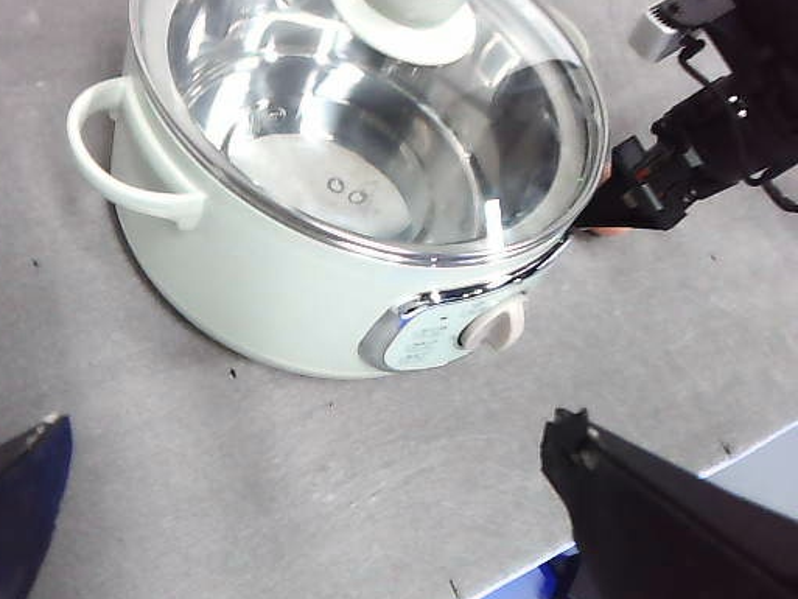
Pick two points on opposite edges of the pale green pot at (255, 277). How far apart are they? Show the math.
True size ≈ 21.6 cm
Edge pixels: (130, 14), (546, 268)
Size in pixels = √((546 − 130)² + (268 − 14)²) = 487 px
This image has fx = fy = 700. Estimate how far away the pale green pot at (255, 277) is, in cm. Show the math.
Depth = focal length × true size / size in pixels = 700 × 21.6 / 487 = 31.0 cm
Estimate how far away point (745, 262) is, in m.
0.555
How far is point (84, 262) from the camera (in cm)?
39.7
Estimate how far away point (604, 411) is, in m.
0.446
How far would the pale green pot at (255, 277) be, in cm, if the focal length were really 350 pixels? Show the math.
Depth = focal length × true size / size in pixels = 350 × 21.6 / 487 = 15.5 cm
